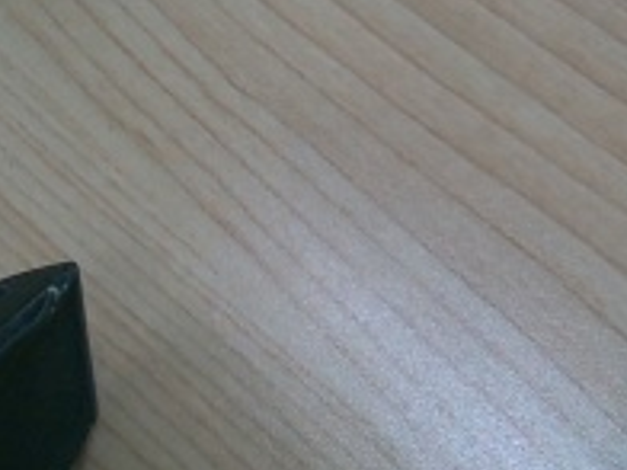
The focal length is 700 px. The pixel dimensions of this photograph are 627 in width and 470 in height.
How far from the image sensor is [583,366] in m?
0.098

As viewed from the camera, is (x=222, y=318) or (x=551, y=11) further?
(x=551, y=11)

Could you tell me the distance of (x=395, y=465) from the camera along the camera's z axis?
0.308ft

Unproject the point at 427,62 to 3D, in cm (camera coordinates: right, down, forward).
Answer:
(2.1, -3.1, 12.6)

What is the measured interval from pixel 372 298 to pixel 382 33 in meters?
0.053

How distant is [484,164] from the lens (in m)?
0.115

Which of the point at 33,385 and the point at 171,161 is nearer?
the point at 33,385

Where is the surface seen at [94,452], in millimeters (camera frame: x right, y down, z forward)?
(-30, 30, 98)

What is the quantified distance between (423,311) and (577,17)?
67 mm

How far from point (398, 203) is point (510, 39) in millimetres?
41

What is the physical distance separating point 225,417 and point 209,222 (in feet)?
0.104

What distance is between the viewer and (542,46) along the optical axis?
12.6cm

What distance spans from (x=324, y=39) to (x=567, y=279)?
0.204 ft

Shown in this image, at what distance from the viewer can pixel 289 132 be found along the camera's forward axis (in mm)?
121

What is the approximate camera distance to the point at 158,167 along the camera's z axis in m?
0.119

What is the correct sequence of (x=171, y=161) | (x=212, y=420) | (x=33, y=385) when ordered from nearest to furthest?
(x=33, y=385)
(x=212, y=420)
(x=171, y=161)

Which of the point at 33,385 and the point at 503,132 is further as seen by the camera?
the point at 503,132

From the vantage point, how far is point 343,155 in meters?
0.118

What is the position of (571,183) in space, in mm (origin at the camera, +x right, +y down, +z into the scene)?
(43, -8, 112)

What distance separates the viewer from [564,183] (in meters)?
0.112

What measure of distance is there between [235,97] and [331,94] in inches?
0.67

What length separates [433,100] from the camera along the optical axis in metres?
0.122

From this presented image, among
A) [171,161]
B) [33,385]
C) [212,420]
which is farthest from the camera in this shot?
[171,161]
